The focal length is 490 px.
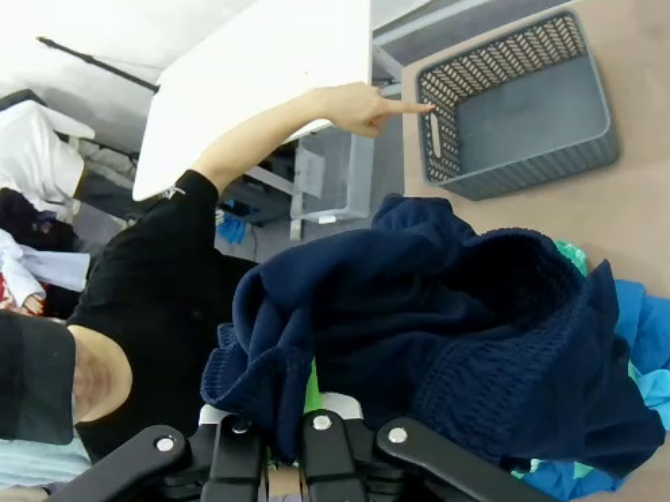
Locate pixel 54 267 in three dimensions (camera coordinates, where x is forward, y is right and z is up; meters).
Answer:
(1.930, -1.236, -0.087)

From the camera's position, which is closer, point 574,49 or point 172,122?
point 574,49

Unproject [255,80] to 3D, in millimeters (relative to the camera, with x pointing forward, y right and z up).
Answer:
(1378, -231, 504)

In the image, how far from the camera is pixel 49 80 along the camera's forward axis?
106.63 inches

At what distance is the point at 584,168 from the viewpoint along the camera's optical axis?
0.677m

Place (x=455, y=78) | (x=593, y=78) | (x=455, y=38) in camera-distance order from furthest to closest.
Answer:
(x=455, y=38)
(x=455, y=78)
(x=593, y=78)

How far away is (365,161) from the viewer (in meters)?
2.187

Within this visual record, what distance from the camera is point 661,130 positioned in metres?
0.613

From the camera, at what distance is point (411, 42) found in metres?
2.201

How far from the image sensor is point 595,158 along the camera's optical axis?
0.640m

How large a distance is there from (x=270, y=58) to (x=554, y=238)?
3.252 feet

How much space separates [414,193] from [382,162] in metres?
1.312

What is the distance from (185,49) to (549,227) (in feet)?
7.761

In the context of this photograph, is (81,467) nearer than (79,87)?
Yes

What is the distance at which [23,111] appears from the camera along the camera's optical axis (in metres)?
2.583

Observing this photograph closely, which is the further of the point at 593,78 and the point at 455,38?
the point at 455,38

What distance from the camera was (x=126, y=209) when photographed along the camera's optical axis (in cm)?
345.7

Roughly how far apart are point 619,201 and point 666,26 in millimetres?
316

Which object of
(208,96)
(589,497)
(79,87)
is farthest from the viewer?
(79,87)

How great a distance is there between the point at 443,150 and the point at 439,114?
72 mm

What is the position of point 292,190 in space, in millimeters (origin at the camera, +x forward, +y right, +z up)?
(2339, -203, 288)

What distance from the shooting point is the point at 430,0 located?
2054 millimetres

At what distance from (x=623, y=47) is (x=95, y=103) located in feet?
10.826
